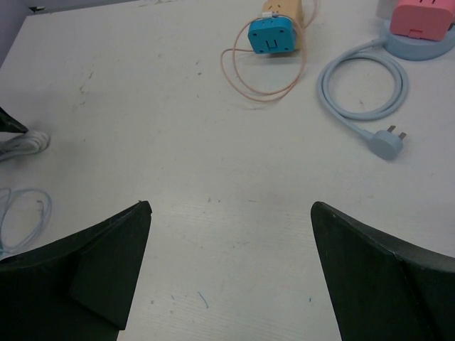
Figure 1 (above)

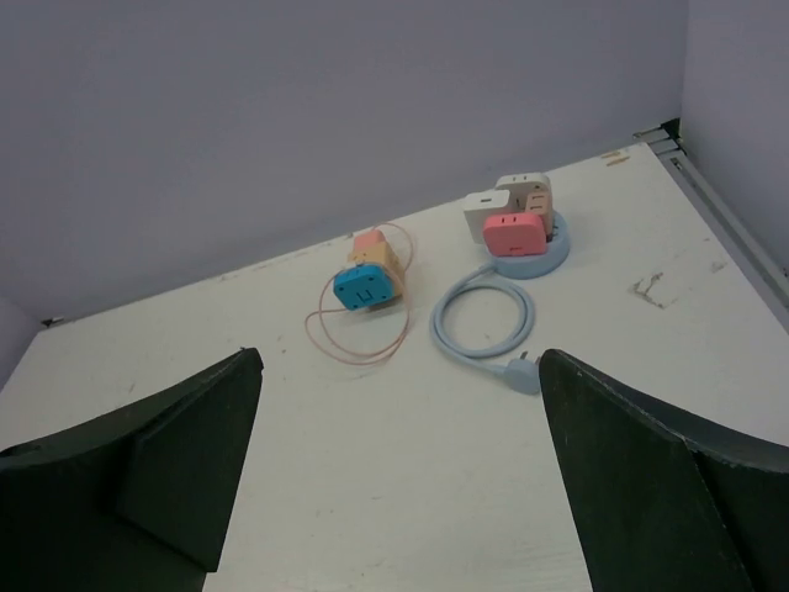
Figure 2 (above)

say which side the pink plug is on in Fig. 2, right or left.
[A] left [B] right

B

